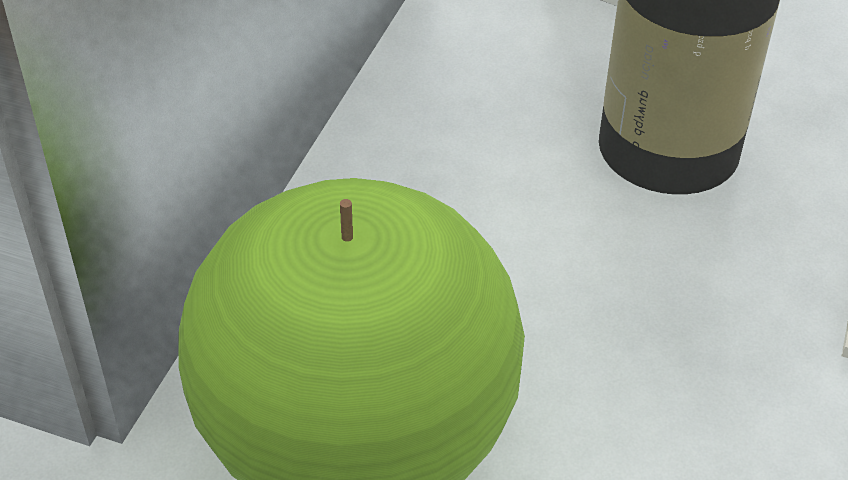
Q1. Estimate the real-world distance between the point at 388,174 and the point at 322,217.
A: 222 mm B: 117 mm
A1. B

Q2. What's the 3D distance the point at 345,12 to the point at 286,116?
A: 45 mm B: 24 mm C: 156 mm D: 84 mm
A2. A

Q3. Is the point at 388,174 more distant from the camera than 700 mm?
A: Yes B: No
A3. B

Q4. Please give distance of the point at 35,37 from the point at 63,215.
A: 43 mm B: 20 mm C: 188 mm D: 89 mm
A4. A

